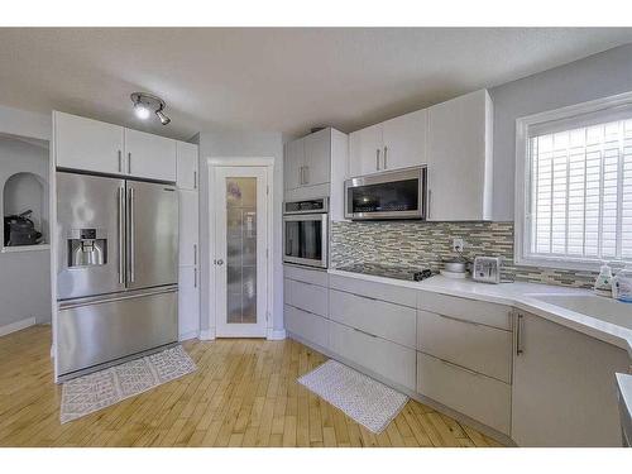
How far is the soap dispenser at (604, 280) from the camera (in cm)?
156.8
